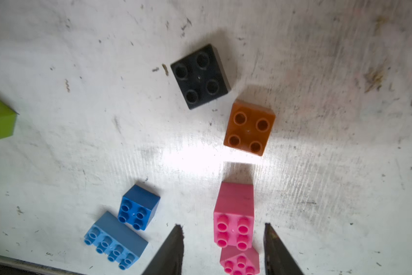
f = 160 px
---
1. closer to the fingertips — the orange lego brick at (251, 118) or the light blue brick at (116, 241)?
the orange lego brick
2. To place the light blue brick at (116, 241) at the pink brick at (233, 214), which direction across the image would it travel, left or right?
right
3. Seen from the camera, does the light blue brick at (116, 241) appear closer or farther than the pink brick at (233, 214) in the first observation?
farther
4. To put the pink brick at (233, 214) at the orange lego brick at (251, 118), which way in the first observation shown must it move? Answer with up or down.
up
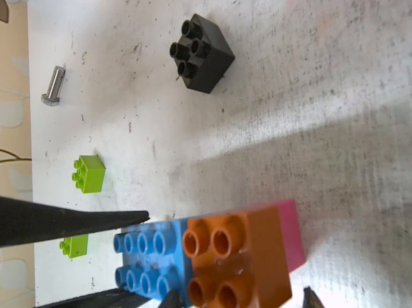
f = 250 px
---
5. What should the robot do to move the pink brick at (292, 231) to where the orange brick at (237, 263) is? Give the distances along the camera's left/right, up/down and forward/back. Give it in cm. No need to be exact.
left 3 centimeters, then down 0 centimeters, then back 3 centimeters
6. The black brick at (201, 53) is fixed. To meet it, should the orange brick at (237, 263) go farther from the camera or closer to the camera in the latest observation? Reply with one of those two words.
farther
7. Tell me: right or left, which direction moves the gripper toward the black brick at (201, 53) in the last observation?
left
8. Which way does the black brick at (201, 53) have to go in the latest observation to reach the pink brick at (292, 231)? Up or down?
down
